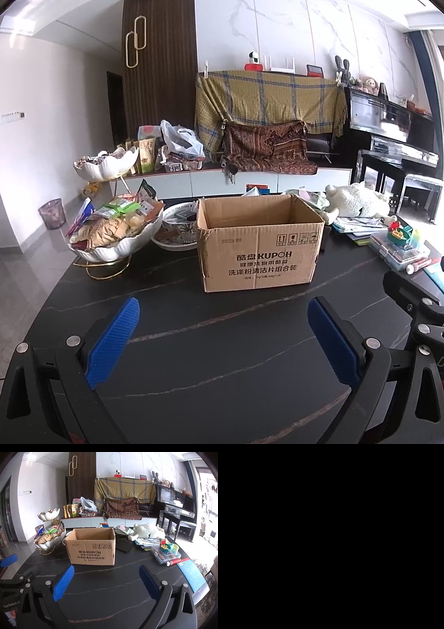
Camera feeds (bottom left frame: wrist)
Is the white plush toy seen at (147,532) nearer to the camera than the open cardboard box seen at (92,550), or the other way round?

The open cardboard box

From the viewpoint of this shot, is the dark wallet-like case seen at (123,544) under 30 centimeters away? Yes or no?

No

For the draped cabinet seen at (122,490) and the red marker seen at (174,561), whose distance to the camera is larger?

The draped cabinet

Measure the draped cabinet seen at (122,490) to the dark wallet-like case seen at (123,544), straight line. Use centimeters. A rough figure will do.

134 centimeters

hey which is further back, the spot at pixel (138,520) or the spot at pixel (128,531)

The spot at pixel (138,520)

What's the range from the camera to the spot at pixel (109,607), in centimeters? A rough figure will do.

23 centimeters

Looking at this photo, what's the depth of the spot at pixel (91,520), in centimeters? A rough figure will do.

151 centimeters

